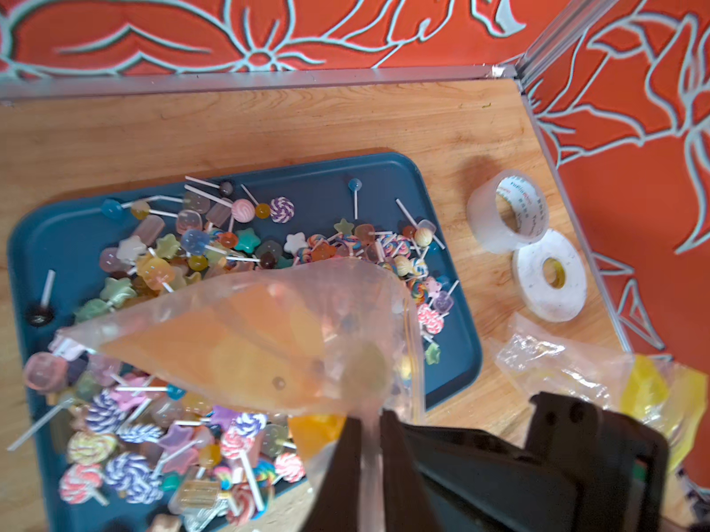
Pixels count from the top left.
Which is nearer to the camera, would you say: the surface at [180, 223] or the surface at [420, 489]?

The surface at [420, 489]

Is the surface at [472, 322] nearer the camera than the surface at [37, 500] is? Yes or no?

No

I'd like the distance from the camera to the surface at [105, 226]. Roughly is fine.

27 centimetres

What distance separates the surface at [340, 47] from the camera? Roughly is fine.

37 centimetres

